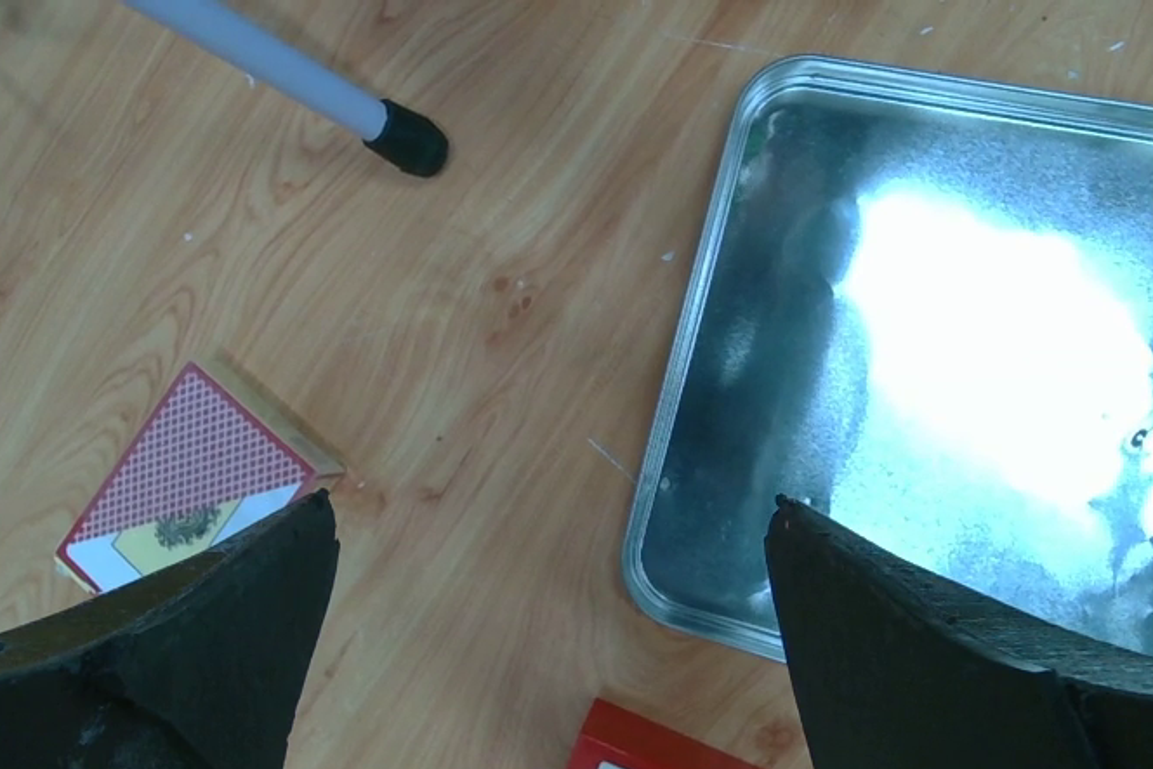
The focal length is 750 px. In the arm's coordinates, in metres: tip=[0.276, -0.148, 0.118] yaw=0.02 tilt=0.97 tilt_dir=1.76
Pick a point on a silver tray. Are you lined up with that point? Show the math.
Silver tray: pixel (975, 365)
Spot straight below the gripper: (625, 493)
Gap right in the picture ≈ 0.109 m
Gap up in the picture ≈ 0.042 m
Picture right, in the arm's axes = (cos(yaw), sin(yaw)) = (cos(0.02), sin(0.02)) = (1.000, 0.020)
Picture up, in the arm's axes = (-sin(yaw), cos(yaw)) = (-0.020, 1.000)
Move = gap right × picture right + gap up × picture up = 0.109 × (1.000, 0.020) + 0.042 × (-0.020, 1.000) = (0.108, 0.044) m
Target = tip + move = (0.276, -0.148) + (0.108, 0.044) = (0.384, -0.104) m
Length of the move = √(0.108² + 0.044²) = 0.117 m
Lined up (within 0.02 m)? 0.117 ≥ 0.02, so no
